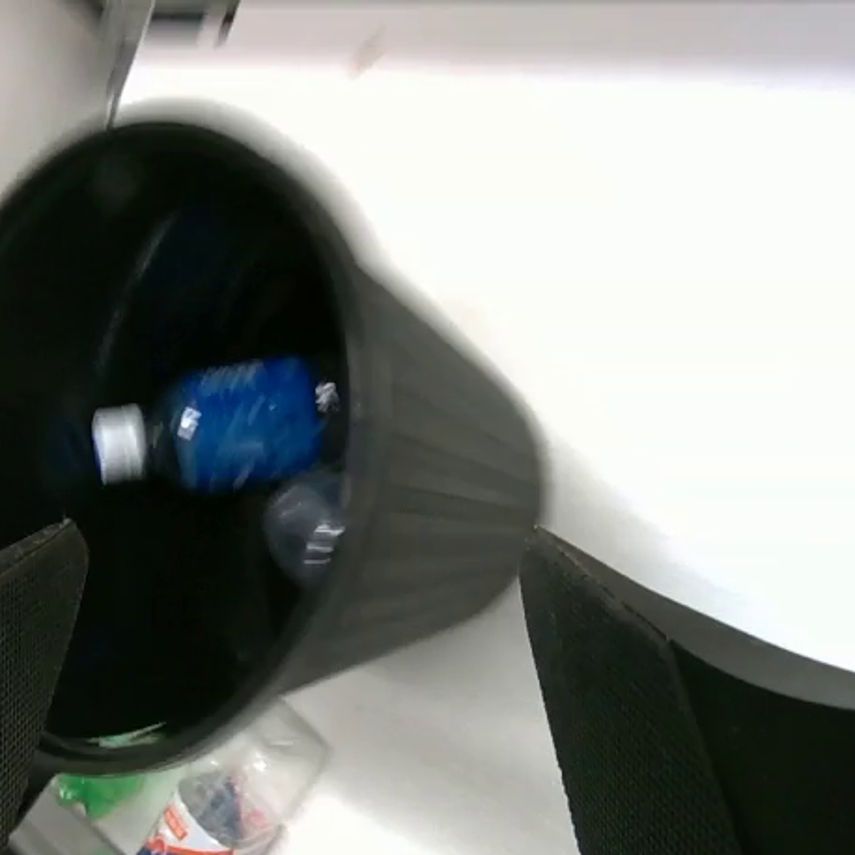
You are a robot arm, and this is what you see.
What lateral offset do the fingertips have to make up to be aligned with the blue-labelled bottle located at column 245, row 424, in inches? Looks like 1.5 inches left.
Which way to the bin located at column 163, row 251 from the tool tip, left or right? Left for the bin located at column 163, row 251.
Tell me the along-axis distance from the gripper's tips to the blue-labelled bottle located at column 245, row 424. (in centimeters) I'd say 17.1 centimeters.
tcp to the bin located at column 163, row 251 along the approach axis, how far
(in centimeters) I'd say 21.9 centimeters.
